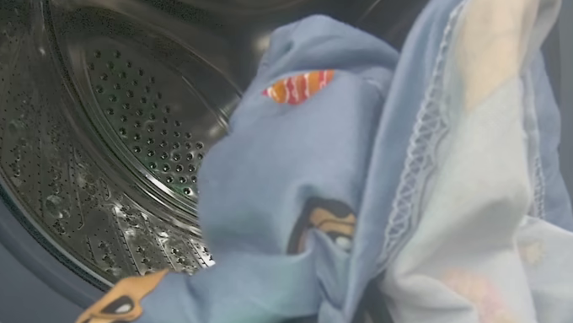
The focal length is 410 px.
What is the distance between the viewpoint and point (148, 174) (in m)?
0.519

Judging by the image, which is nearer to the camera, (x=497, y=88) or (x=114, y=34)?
(x=497, y=88)

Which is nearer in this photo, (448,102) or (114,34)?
(448,102)

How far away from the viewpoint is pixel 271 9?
462 mm

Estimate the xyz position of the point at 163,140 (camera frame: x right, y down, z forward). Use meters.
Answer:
(-0.141, -0.022, 0.508)

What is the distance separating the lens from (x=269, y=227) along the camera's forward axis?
8.1 centimetres

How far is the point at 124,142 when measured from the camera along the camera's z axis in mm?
508

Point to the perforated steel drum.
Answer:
[82, 99]

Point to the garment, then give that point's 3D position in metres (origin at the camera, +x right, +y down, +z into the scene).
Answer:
[327, 184], at (0.008, 0.004, 0.078)

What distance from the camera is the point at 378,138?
0.081 meters

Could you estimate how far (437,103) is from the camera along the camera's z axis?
0.082 metres

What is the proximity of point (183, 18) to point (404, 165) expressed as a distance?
0.435 m

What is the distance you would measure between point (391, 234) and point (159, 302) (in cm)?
4.9

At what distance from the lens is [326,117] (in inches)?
3.36

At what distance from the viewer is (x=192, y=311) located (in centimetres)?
8.2

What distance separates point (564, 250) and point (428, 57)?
0.056m

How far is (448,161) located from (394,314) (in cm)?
3.3

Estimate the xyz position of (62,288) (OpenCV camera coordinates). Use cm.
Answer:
(-13.1, 7.6, 25.3)

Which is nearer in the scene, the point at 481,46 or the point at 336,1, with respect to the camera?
the point at 481,46
